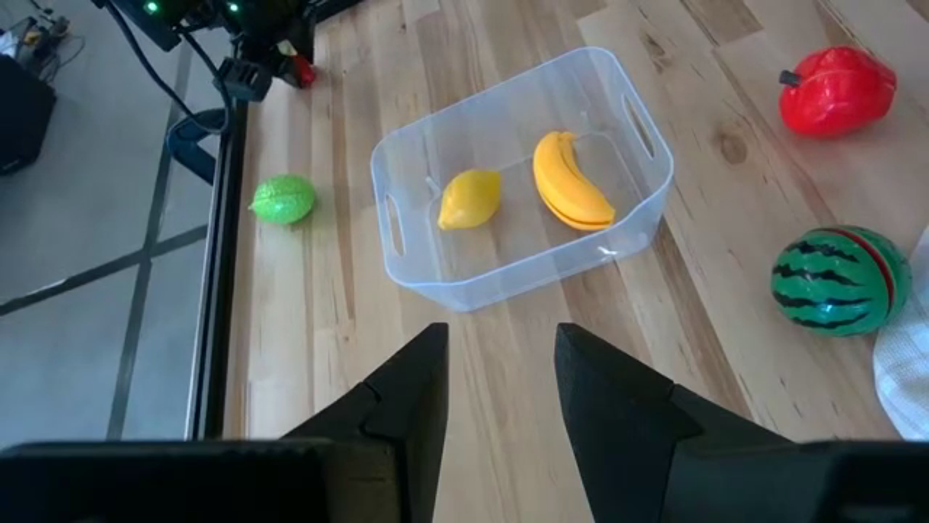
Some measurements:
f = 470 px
Would a small leftward step of the gripper, as seen by the wrist camera, shrink its side-to-side gap to the banana?
no
If you push the banana sideways from its left side, as seen from the camera, does it move away from the gripper or toward the gripper?
away from the gripper
